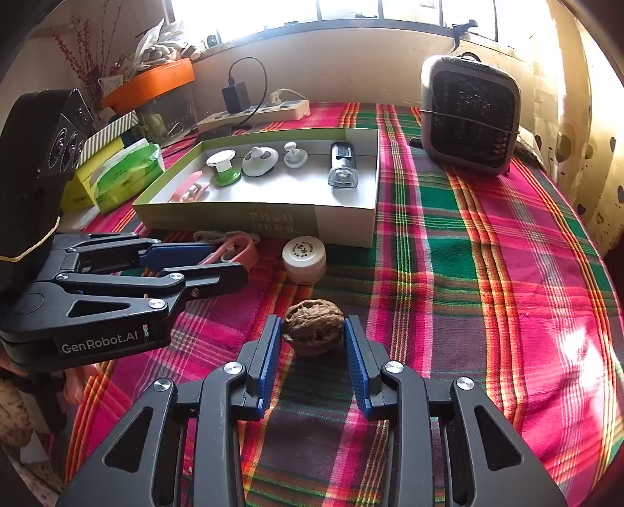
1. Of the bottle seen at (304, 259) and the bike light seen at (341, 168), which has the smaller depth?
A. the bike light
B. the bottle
B. the bottle
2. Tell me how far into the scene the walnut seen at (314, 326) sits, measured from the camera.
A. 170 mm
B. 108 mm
B. 108 mm
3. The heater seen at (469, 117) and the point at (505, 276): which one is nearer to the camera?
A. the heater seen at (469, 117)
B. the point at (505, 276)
B. the point at (505, 276)
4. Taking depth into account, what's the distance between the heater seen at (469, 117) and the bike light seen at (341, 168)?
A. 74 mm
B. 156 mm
B. 156 mm
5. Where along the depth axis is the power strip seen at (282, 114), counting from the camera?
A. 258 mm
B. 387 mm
B. 387 mm
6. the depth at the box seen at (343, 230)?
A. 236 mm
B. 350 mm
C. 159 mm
C. 159 mm
